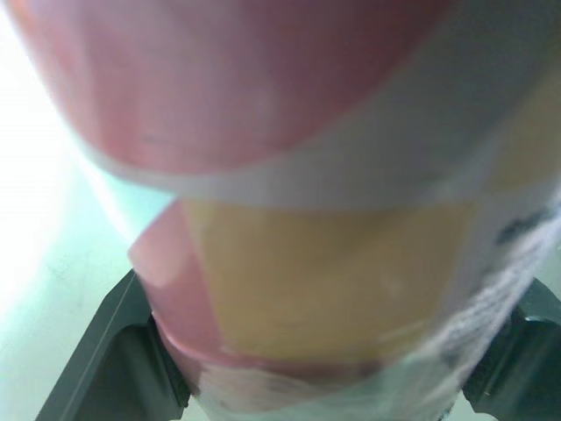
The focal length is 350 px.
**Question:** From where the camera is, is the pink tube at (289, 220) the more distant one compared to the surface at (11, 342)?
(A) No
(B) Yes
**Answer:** (A) No

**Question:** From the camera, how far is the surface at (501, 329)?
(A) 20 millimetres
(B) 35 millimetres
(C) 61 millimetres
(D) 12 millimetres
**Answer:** (C) 61 millimetres

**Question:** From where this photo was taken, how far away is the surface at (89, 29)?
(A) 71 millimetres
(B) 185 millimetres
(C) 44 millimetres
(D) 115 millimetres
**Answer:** (C) 44 millimetres

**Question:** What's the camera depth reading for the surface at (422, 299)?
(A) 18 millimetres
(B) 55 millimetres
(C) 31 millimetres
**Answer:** (B) 55 millimetres

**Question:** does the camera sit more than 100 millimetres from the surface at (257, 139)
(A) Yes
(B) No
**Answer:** (B) No

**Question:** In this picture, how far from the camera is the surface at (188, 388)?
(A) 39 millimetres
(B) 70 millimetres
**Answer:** (B) 70 millimetres

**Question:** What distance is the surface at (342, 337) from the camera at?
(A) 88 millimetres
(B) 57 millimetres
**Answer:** (B) 57 millimetres

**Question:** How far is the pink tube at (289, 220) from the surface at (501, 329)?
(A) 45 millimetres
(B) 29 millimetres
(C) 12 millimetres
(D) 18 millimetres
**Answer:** (A) 45 millimetres

